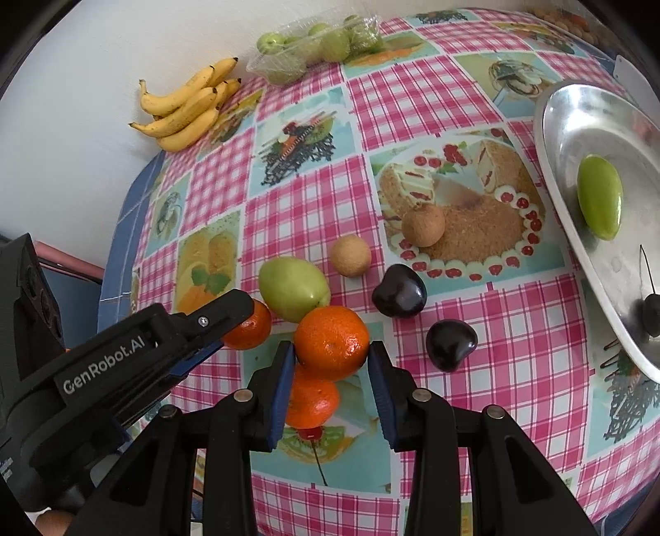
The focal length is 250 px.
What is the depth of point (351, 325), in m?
0.12
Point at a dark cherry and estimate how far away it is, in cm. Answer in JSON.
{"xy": [452, 341], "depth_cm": 10.9}
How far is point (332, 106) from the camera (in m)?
0.21
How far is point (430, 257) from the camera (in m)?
0.14
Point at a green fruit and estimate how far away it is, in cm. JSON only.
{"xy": [294, 287], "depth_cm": 14.1}
